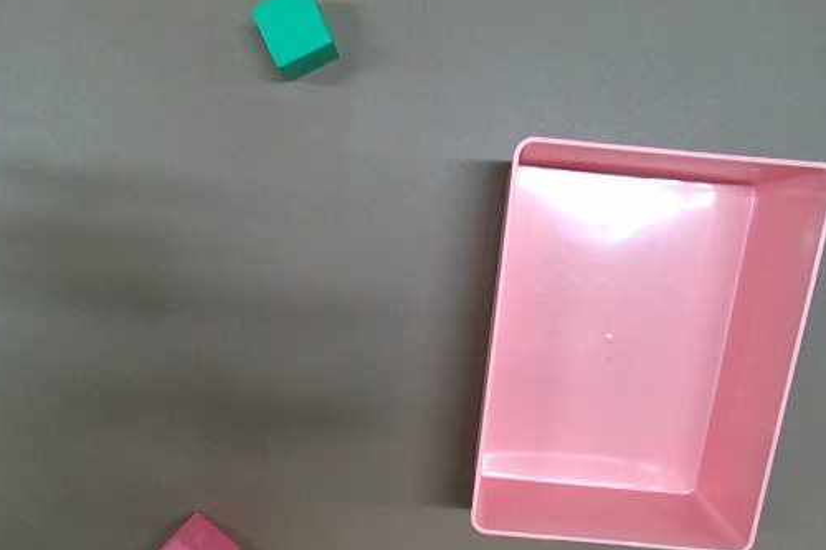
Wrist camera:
Question: which is deeper the glossy pink tray or the green cube at (x=291, y=23)
Use a full sentence.
Answer: Of the glossy pink tray and the green cube at (x=291, y=23), the camera is farther from the glossy pink tray.

Question: Looking at the glossy pink tray, how wide is it? Use a full sentence.
Answer: The breadth of the glossy pink tray is about 25.0 cm.

